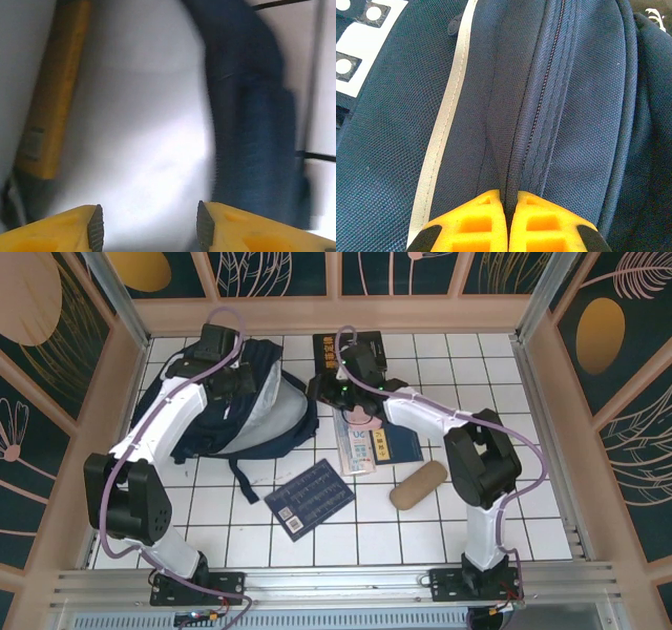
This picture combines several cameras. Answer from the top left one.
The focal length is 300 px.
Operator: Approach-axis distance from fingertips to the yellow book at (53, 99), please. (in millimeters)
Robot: 230 millimeters
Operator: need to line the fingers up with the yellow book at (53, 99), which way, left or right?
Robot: left
